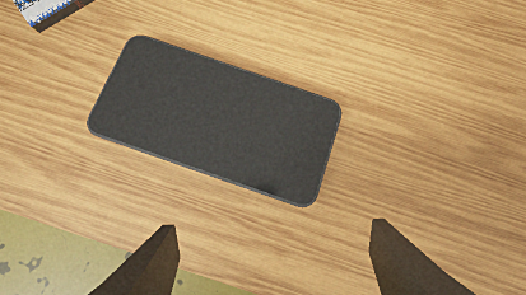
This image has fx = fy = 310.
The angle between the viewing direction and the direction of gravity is 8°.
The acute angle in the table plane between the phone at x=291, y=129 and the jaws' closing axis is 20°.
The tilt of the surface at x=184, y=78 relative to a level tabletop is 0°.
